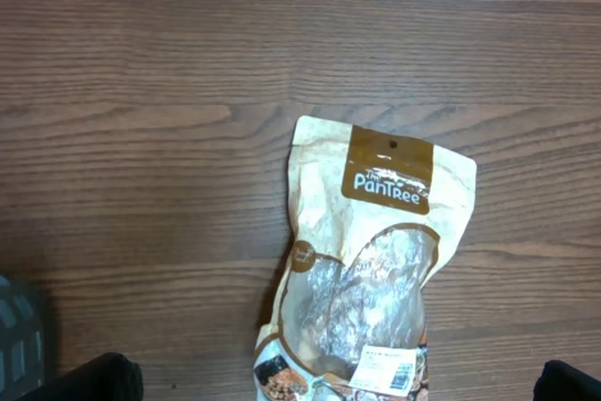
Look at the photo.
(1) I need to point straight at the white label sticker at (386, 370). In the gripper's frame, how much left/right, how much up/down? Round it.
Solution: You'd move 4 cm right and 16 cm down.
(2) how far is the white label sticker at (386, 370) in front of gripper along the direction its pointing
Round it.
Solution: It's 16 cm.
